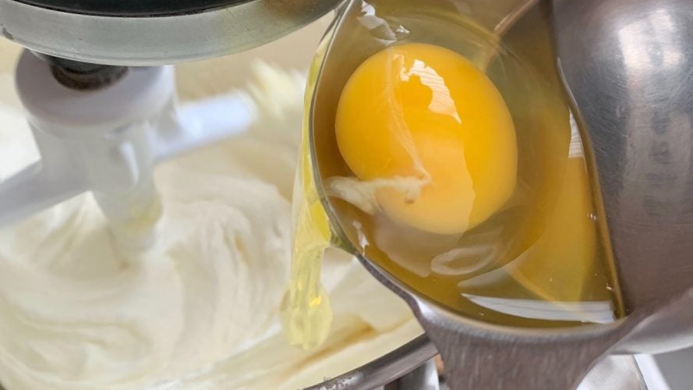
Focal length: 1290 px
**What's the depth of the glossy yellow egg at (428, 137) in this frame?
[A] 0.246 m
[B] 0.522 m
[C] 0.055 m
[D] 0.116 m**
[A] 0.246 m

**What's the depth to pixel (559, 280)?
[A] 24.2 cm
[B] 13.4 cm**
[A] 24.2 cm

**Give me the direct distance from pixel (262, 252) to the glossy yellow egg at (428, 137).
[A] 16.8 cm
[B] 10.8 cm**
[B] 10.8 cm

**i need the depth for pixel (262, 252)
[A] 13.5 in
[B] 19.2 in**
[A] 13.5 in

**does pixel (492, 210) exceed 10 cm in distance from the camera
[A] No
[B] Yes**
[B] Yes

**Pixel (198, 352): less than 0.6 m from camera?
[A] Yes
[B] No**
[A] Yes

